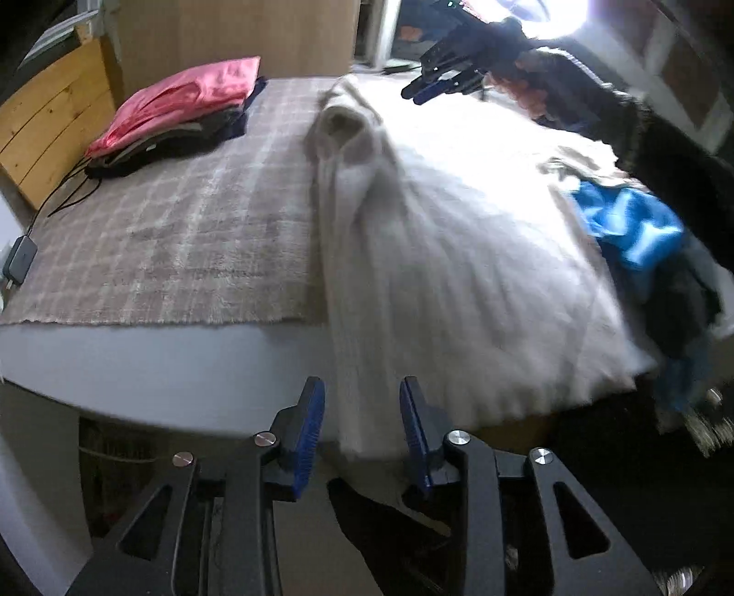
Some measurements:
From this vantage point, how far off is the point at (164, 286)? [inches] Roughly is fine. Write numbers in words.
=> Seven inches
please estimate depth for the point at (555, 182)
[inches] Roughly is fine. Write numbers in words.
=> Eleven inches
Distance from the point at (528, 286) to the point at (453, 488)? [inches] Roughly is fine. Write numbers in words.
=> Eight inches
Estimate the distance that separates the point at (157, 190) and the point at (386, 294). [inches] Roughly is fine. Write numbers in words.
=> Eleven inches
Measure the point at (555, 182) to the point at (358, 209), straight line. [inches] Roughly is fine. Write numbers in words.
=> Eleven inches
